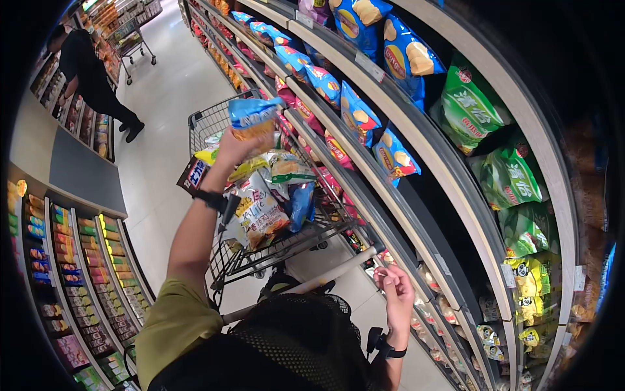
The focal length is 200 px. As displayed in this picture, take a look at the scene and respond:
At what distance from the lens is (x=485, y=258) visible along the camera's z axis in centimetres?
35.5

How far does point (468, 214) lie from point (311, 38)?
62.2cm

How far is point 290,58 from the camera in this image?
0.56m

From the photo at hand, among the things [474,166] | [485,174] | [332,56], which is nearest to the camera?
[485,174]

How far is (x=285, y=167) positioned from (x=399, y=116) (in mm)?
386

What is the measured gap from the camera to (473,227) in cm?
36.1

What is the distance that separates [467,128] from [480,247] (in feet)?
0.97

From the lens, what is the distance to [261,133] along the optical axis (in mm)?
461

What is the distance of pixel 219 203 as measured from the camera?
40.6 cm

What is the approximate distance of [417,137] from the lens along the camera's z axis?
0.40 meters

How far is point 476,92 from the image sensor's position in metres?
0.22

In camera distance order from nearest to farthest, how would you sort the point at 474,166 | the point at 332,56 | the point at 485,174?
the point at 485,174 < the point at 474,166 < the point at 332,56

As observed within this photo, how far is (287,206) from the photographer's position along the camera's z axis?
0.72 metres

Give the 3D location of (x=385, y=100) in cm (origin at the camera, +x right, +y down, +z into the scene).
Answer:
(16.3, -20.7, 41.3)

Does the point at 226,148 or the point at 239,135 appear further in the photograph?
the point at 239,135

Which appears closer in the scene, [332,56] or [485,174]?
[485,174]

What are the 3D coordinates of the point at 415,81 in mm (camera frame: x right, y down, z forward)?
(194, -209, 310)

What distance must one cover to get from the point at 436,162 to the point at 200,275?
53.7 centimetres

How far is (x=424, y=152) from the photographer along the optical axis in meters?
0.40

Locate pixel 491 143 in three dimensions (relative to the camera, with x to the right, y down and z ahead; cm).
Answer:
(47.7, -12.4, 37.4)

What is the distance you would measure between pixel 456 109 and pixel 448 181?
0.543ft

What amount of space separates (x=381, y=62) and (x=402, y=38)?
122 mm

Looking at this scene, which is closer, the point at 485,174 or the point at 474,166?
the point at 485,174
